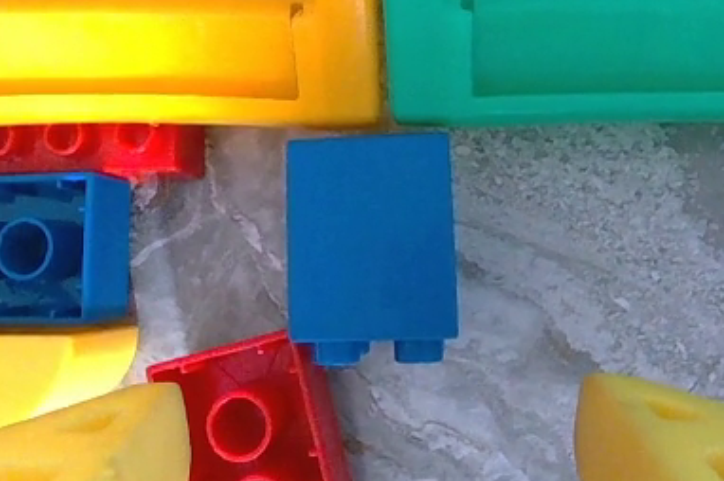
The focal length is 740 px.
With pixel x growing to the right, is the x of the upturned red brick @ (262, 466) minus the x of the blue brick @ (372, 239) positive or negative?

negative

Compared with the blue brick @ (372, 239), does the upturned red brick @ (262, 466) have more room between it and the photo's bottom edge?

no

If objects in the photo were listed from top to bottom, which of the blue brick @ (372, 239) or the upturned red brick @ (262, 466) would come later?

the upturned red brick

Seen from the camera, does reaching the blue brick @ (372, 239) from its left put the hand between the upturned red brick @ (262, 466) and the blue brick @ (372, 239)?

yes

